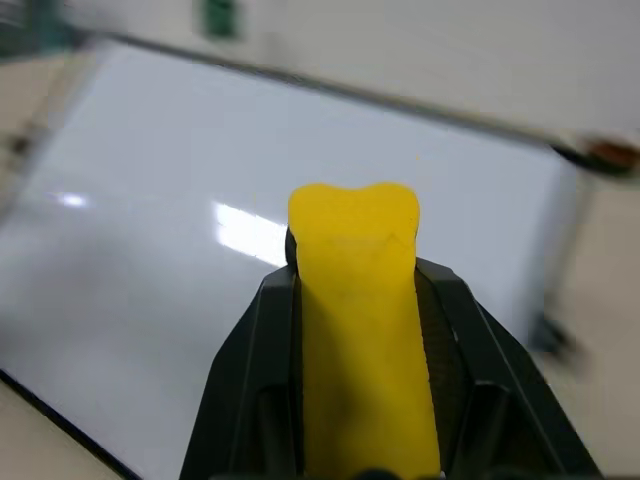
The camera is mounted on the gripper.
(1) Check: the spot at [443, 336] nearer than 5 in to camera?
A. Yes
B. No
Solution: A.
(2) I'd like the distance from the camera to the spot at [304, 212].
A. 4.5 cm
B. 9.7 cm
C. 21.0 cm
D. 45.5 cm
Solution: B.
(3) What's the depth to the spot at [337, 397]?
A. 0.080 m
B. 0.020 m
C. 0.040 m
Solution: A.
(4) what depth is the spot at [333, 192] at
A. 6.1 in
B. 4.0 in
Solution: B.
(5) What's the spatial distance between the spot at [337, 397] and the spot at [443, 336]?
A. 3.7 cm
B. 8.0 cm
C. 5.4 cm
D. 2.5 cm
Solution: D.
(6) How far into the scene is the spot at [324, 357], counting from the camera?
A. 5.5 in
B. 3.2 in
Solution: B.
